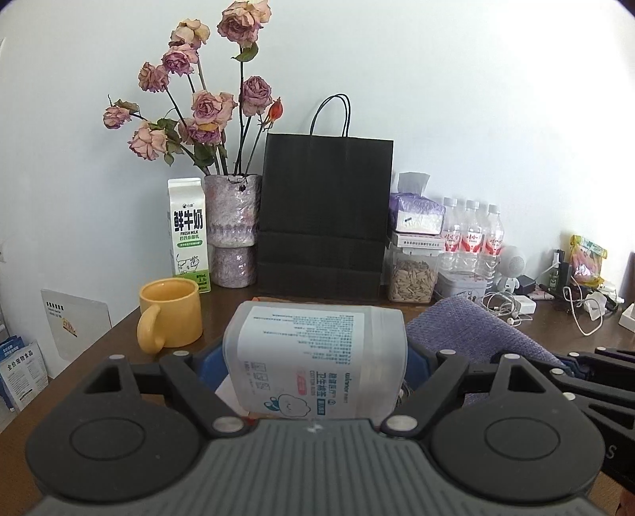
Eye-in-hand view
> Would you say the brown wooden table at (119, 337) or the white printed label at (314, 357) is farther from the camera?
brown wooden table
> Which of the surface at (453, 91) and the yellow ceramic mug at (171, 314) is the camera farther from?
surface at (453, 91)
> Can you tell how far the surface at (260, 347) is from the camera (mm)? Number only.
108
